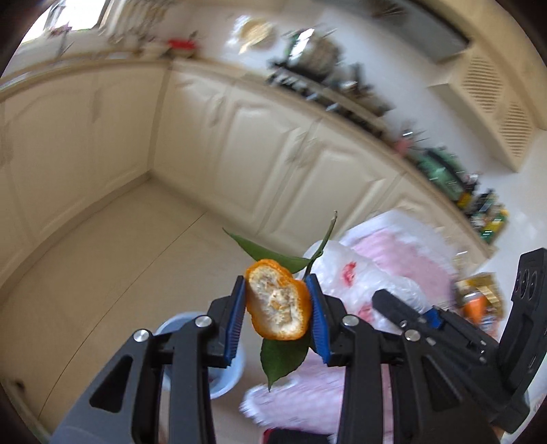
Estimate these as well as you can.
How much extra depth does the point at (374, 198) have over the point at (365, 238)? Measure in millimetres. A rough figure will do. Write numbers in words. five hundred eight millimetres
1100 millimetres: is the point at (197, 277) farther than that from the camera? no
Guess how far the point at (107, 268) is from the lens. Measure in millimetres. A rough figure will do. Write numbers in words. six hundred eighty-five millimetres
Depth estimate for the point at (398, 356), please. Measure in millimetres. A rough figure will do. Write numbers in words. fifty-eight millimetres
